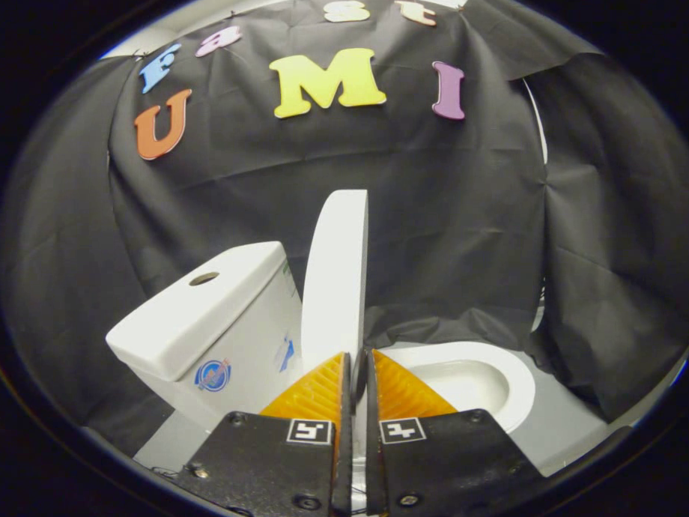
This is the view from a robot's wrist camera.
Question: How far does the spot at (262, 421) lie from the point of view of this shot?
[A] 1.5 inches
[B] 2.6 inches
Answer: [B] 2.6 inches

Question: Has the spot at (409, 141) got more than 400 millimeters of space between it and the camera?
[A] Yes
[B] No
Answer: [A] Yes

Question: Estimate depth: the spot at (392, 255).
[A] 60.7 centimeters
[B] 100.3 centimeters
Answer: [B] 100.3 centimeters

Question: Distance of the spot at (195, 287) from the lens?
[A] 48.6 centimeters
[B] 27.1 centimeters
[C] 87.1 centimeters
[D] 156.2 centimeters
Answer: [B] 27.1 centimeters

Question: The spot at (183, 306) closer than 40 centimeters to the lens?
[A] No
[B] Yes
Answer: [B] Yes

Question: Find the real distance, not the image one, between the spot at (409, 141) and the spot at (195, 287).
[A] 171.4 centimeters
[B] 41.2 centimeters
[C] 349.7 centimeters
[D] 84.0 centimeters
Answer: [D] 84.0 centimeters

